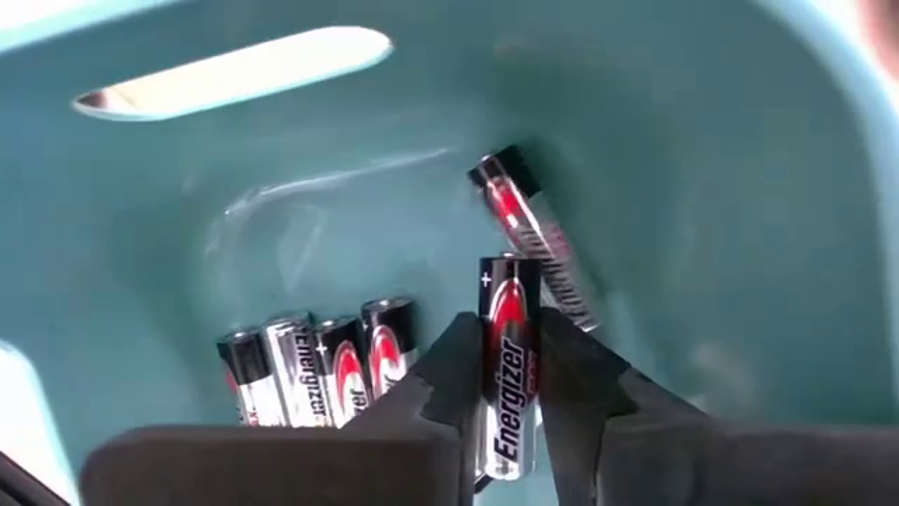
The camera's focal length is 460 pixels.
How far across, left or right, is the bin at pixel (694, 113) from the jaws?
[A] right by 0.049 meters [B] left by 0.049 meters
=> [A]
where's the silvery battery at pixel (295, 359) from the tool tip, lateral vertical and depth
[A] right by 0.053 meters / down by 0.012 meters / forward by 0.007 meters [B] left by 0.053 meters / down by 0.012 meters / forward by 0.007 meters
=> [B]
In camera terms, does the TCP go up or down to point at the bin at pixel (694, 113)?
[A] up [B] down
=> [A]
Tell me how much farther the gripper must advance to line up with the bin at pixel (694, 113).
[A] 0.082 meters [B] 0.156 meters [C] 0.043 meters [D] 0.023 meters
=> [D]
